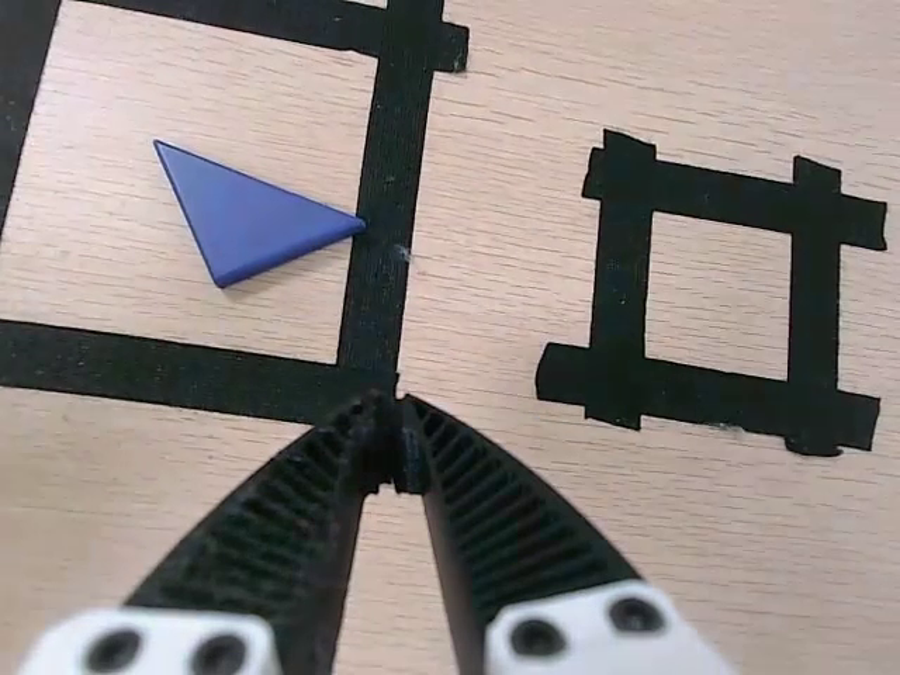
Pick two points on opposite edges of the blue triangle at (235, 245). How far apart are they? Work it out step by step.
Actual span ≈ 3.4 cm
Opposite edges: (219, 287), (261, 180)
Span in the image = √((261 - 219)² + (287 - 180)²) = 115 px
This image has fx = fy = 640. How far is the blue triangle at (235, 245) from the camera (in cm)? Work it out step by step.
Distance from the camera = focal length · actual span / span in the image = 640 · 3.4 / 115 = 18.9 cm
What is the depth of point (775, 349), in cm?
21.2
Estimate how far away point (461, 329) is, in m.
0.199
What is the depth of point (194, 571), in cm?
8.6
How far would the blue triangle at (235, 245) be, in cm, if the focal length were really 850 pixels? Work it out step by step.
Distance from the camera = focal length · actual span / span in the image = 850 · 3.4 / 115 = 25.1 cm
